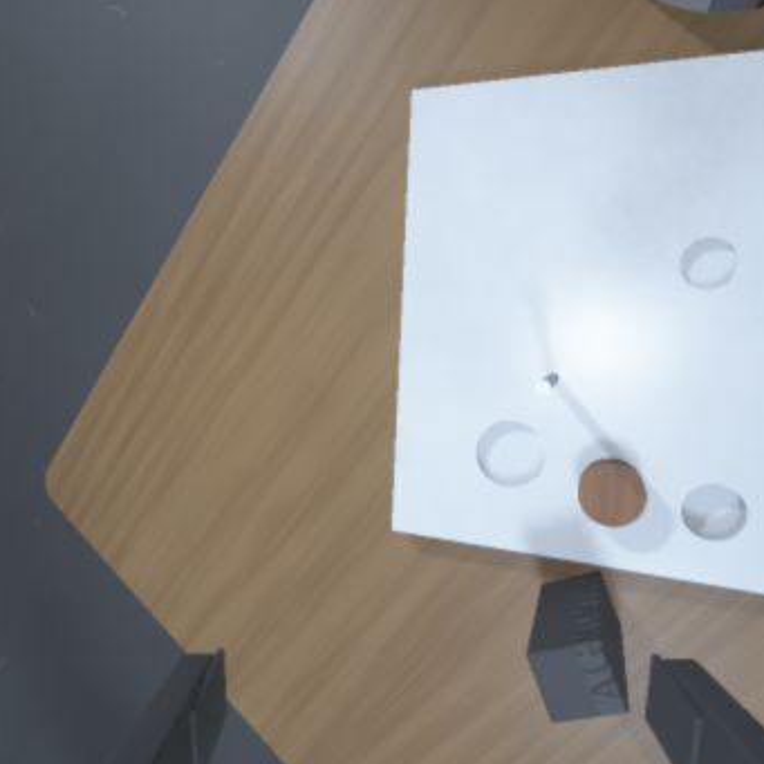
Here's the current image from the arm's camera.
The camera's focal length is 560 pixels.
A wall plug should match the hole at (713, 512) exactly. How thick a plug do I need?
approx. 1.9 cm

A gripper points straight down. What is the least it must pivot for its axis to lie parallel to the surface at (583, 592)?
approx. 0°

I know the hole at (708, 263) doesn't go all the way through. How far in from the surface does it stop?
approx. 0.4 cm

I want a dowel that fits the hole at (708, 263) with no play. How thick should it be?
approx. 1.7 cm

